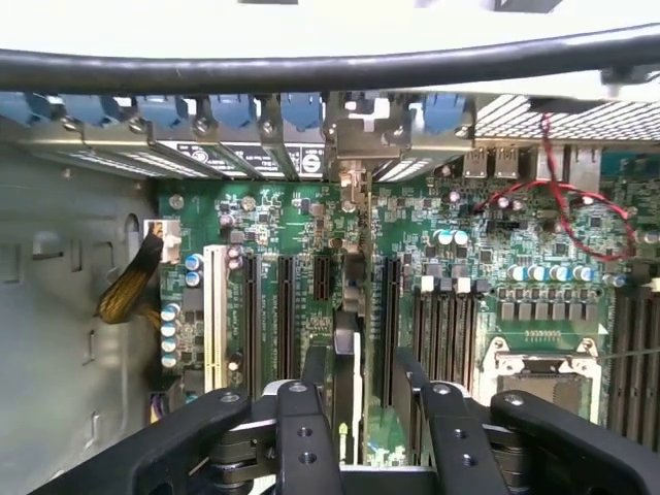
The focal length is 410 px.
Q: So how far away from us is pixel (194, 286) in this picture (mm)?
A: It's about 237 mm away.
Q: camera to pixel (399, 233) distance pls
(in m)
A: Maybe 0.240 m.
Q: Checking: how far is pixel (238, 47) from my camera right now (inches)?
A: It's about 3.3 in away.
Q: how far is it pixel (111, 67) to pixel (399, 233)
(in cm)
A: Estimated: 18.3 cm.
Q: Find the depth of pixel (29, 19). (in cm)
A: I'd say 8.1 cm.
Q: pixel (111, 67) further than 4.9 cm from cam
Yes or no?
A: Yes.
